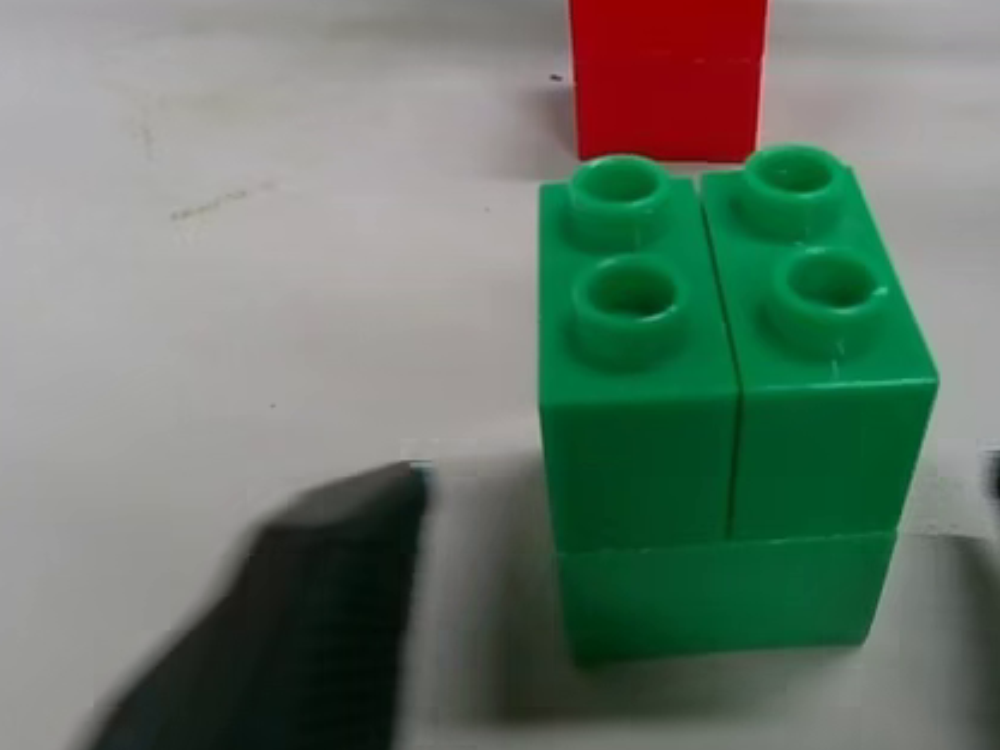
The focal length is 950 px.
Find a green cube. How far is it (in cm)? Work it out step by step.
Position in the image: (835, 367)
Opposite edges: (732, 347), (918, 332)
Size in the image = sqrt((918 - 732)^2 + (347 - 332)^2) = 187 px
Real size ≈ 1.7 cm
Depth = focal length * real size / size in the image = 950 * 1.7 / 187 = 8.6 cm
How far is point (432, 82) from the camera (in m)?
0.196
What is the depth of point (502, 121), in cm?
18.4
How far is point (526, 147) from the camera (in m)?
0.177
